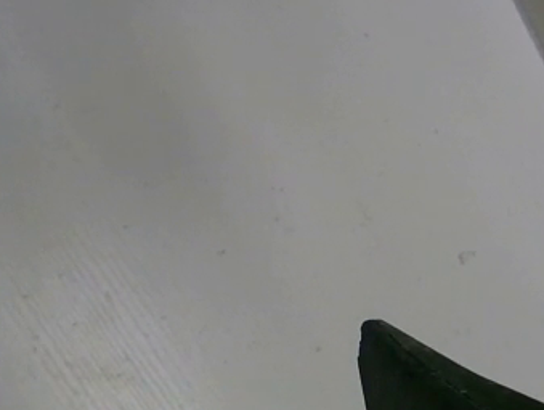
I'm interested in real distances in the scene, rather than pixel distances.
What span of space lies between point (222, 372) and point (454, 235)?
0.690ft

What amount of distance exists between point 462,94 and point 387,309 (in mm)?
185

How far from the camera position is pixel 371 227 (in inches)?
17.21

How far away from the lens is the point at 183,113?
0.381 meters

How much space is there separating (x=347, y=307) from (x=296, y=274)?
44 millimetres

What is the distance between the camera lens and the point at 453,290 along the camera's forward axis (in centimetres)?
46.4

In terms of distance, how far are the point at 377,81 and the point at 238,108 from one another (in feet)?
0.386

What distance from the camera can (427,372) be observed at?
0.109 m

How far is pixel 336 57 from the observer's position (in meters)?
0.451

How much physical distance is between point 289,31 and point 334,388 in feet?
0.767

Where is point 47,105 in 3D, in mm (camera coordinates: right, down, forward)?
(-122, -54, 339)

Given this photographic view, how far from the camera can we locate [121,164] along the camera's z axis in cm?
35.4

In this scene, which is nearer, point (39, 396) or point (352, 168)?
point (39, 396)

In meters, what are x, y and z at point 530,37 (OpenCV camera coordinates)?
(0.217, -0.140, 0.576)

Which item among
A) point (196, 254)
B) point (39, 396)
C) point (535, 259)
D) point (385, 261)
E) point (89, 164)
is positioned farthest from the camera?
point (535, 259)

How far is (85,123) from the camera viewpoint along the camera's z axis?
1.143 feet

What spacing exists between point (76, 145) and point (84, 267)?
0.067 meters

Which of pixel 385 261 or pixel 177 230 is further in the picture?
pixel 385 261

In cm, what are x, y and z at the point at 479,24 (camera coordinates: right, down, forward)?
(16.2, -14.1, 53.3)

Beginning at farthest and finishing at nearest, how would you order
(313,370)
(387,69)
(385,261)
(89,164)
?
(387,69) → (385,261) → (313,370) → (89,164)

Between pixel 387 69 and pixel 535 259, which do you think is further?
pixel 535 259

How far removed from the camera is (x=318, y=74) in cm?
43.9

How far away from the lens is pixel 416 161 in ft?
1.542
